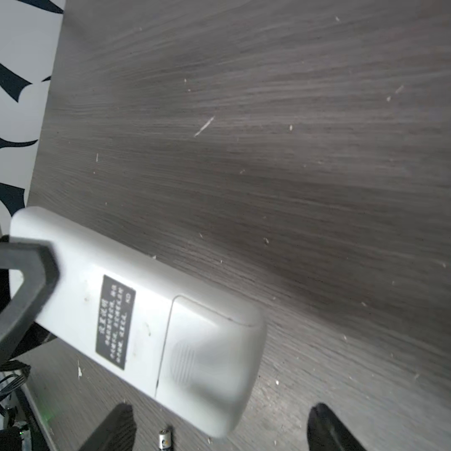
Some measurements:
What's the forward offset of the battery cover at (x=207, y=362) from the fingertips along the tool axis, in cm?
Approx. 1.3 cm
lateral offset of the battery cover at (x=207, y=362) from the gripper fingers, in cm?
Left: 0.4 cm
